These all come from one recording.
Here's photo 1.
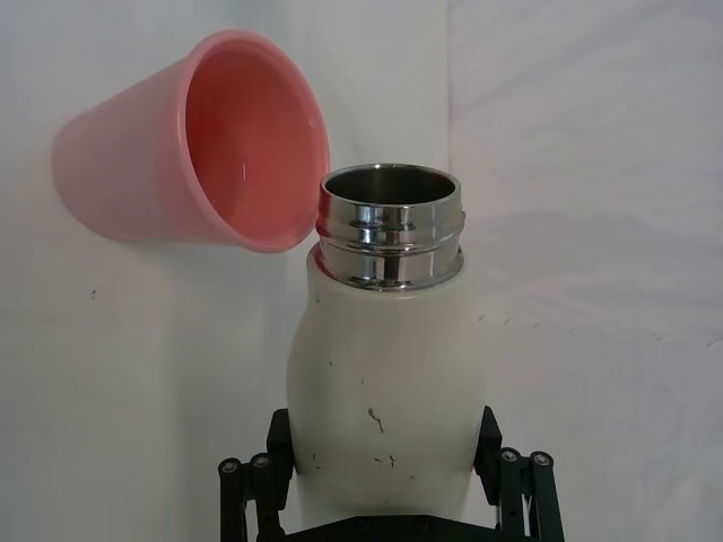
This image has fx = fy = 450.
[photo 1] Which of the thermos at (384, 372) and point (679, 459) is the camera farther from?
point (679, 459)
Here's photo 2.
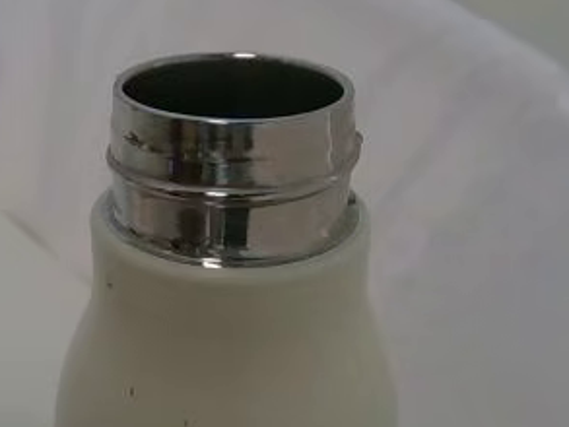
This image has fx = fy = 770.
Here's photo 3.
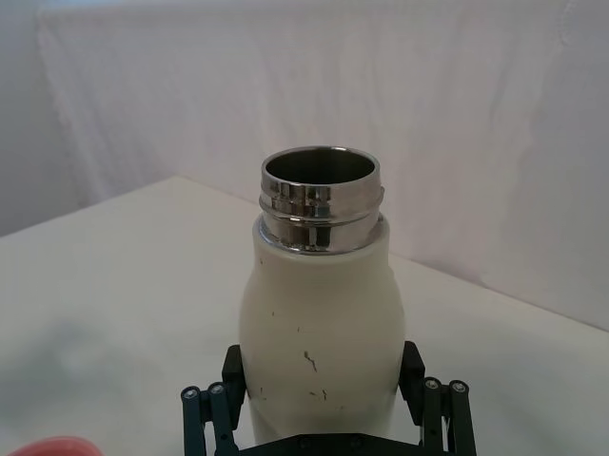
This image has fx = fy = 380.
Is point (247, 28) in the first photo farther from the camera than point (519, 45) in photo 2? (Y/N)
N.
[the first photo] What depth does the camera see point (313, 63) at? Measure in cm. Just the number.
30.3
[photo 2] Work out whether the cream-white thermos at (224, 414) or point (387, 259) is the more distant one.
point (387, 259)
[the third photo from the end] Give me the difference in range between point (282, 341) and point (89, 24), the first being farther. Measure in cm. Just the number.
9.5
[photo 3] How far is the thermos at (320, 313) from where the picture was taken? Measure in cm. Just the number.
12.8
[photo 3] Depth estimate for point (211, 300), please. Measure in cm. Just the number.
42.4
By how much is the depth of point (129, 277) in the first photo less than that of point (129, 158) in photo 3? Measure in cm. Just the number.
62.3
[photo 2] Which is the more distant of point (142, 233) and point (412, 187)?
point (412, 187)
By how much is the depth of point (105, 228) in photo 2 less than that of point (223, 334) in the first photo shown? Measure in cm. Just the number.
10.6
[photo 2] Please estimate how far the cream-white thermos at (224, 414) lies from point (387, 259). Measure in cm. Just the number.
37.0
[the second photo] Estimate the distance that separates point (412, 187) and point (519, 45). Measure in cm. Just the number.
9.8
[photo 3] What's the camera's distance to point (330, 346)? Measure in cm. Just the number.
13.1
